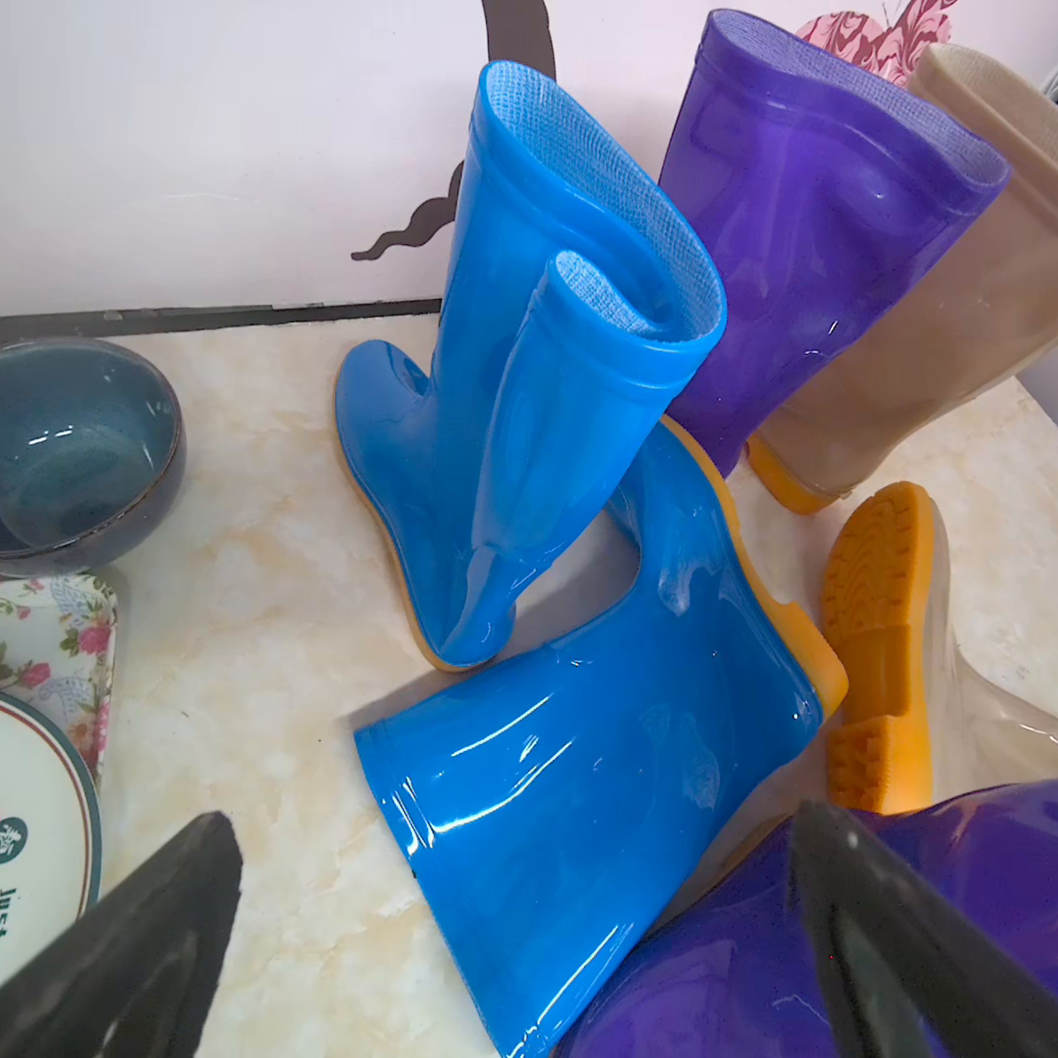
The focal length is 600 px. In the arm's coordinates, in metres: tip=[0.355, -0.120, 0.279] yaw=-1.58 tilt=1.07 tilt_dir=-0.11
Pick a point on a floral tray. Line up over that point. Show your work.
Floral tray: at (19, 618)
Going straight down, the gripper lands at: (416, 909)
Error right in the picture ≈ -0.235 m
Error up in the picture ≈ 0.129 m
Picture right, in the arm's axes = (cos(yaw), sin(yaw)) = (cos(-1.58), sin(-1.58)) = (-0.009, -1.000)
Picture up, in the arm's axes = (-sin(yaw), cos(yaw)) = (1.000, -0.009)
Move = error right × picture right + error up × picture up = -0.235 × (-0.009, -1.000) + 0.129 × (1.000, -0.009) = (0.131, 0.234) m
Target = tip + move = (0.355, -0.120) + (0.131, 0.234) = (0.486, 0.114) m
Length of the move = √(0.131² + 0.234²) = 0.268 m
Already lined up (within 0.02 m)? 0.268 ≥ 0.02, so no
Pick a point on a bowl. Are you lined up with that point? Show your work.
Bowl: at (36, 453)
Going straight down, the gripper lands at: (416, 909)
Error right in the picture ≈ -0.252 m
Error up in the picture ≈ 0.221 m
Picture right, in the arm's axes = (cos(yaw), sin(yaw)) = (cos(-1.58), sin(-1.58)) = (-0.009, -1.000)
Picture up, in the arm's axes = (-sin(yaw), cos(yaw)) = (1.000, -0.009)
Move = error right × picture right + error up × picture up = -0.252 × (-0.009, -1.000) + 0.221 × (1.000, -0.009) = (0.223, 0.250) m
Target = tip + move = (0.355, -0.120) + (0.223, 0.250) = (0.578, 0.130) m
Length of the move = √(0.223² + 0.250²) = 0.335 m
Lined up (within 0.02 m)? 0.335 ≥ 0.02, so no
